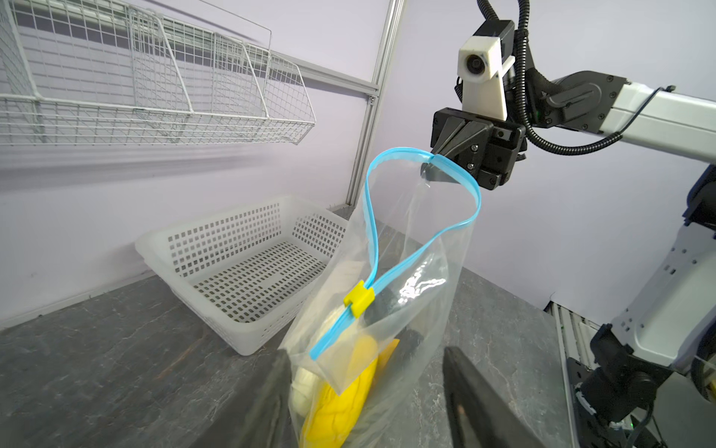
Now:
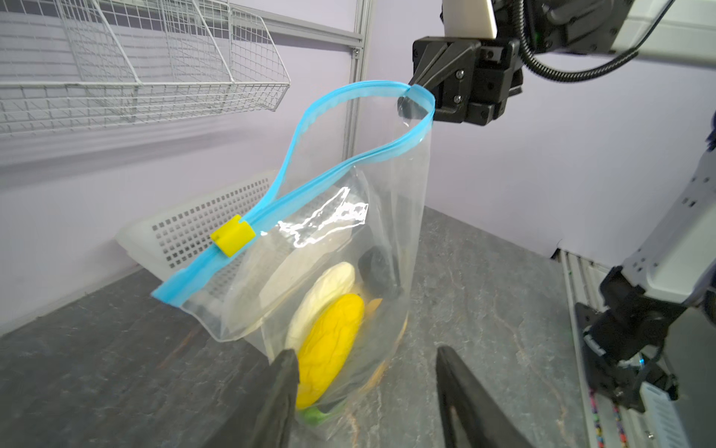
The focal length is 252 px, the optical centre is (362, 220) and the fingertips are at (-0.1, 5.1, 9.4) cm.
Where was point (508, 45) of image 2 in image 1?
[517, 130]
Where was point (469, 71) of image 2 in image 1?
[482, 145]
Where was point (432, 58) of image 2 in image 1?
[452, 131]
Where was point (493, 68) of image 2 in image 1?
[503, 145]
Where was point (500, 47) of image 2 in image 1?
[509, 130]
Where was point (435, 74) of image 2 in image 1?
[455, 146]
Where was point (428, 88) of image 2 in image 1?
[450, 158]
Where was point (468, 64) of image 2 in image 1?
[482, 140]
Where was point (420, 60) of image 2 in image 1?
[441, 130]
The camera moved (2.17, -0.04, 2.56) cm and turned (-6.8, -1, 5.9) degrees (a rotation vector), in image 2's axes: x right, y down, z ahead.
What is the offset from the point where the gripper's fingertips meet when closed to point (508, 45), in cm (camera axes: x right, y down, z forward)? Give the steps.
In image 1: (517, 130)
Lens distortion: small, but non-square pixels can throw off triangulation
Estimated depth ≈ 22.0 cm
Right of the camera ≈ 12.8 cm
Down from the camera ≈ -14.3 cm
Offset = (right, down, depth) - fingertips = (12.8, -14.3, 22.0) - (-0.1, 5.1, 9.4) = (12.9, -19.4, 12.6) cm
Would the fingertips close on that exact spot? no
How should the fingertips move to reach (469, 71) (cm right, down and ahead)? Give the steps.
In image 1: (482, 145)
Lens distortion: small, but non-square pixels can throw off triangulation
Estimated depth ≈ 23.3 cm
Right of the camera ≈ 9.9 cm
Down from the camera ≈ -12.9 cm
Offset = (right, down, depth) - fingertips = (9.9, -12.9, 23.3) - (-0.1, 5.1, 9.4) = (10.0, -18.0, 13.9) cm
Would the fingertips close on that exact spot? no
